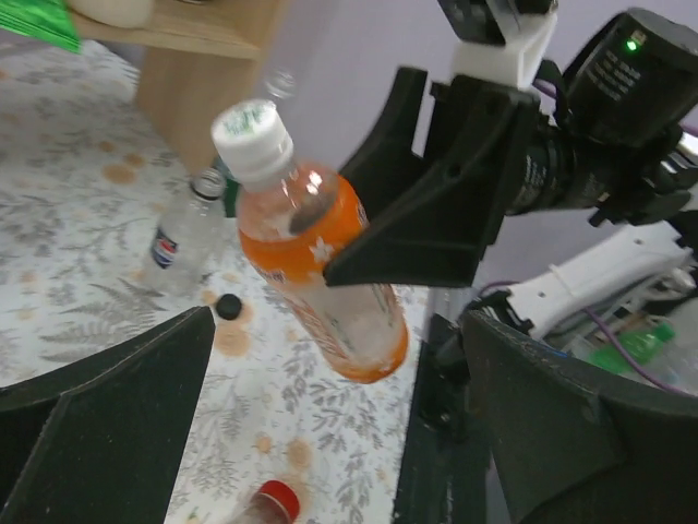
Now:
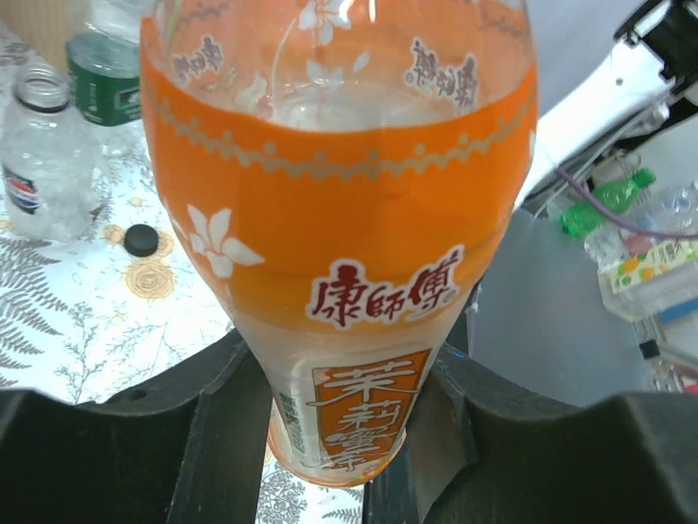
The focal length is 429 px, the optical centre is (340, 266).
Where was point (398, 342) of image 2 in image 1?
moved
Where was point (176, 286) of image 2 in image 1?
[248, 349]
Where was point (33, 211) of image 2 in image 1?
[165, 266]
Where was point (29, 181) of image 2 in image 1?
[175, 244]
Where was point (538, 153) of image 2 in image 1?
[560, 289]
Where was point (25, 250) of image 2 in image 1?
[145, 297]
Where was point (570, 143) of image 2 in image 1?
[590, 283]
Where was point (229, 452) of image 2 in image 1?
on the gripper
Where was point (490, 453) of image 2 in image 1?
on the gripper
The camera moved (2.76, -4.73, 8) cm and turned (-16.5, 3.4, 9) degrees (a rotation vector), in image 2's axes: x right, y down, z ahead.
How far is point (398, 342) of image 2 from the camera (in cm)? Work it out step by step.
Match in image 1: it moved, so can't triangulate
Depth by eye: about 6.6 cm
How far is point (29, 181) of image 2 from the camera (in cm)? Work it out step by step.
Match in image 1: (175, 244)
Lens distortion: small
Corrected for the turn = (175, 244) rotated by (16.5, -3.4, -9) degrees = (124, 144)
Disparity in x = 124 - 29 = 95 px
Pixels from centre = 124 - 340 = -216 px
Depth = (focal length * move right - pixels from centre * move ahead) / disparity = (429 * 2.76 - (-216) * 8) / 95 = (1184.04 - (-1728)) / 95 = 2912.04 / 95 = 30.7 cm
